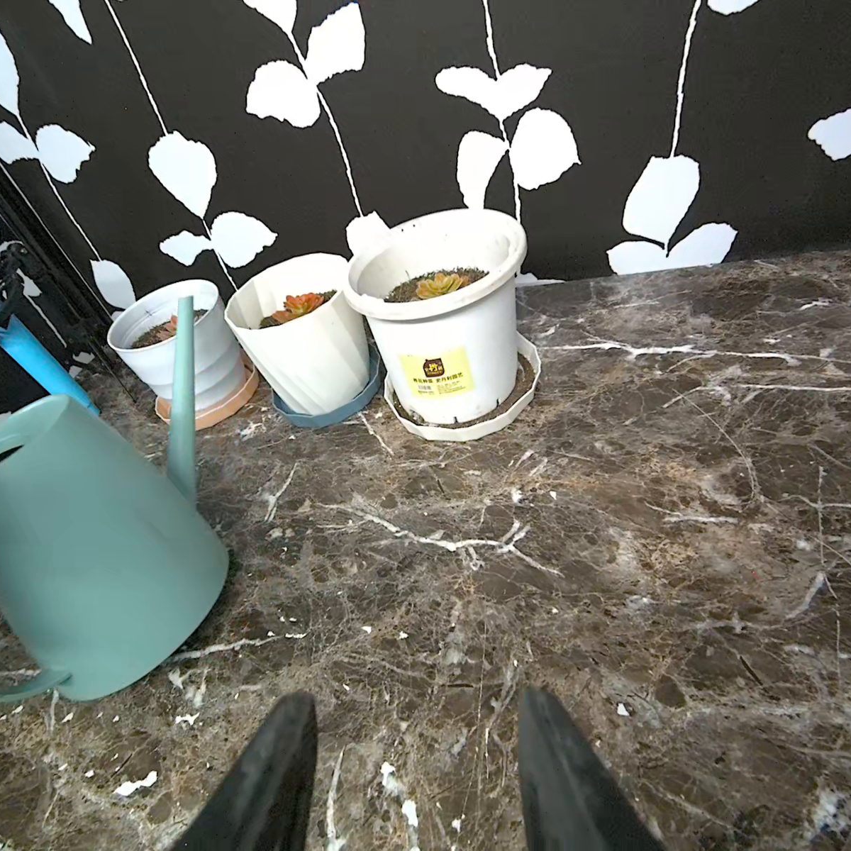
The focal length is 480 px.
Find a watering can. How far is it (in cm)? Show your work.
Position in the image: (97, 554)
Edge pixels: (7, 419), (146, 673)
Span in pixels = √((146 − 7)² + (673 − 419)²) = 290 px
True span ≈ 18.8 cm
Depth = focal length × true span ÷ span in pixels = 480 × 18.8 ÷ 290 = 31.1 cm
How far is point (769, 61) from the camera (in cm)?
46.1
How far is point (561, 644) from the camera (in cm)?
32.2
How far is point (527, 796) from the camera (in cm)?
8.6
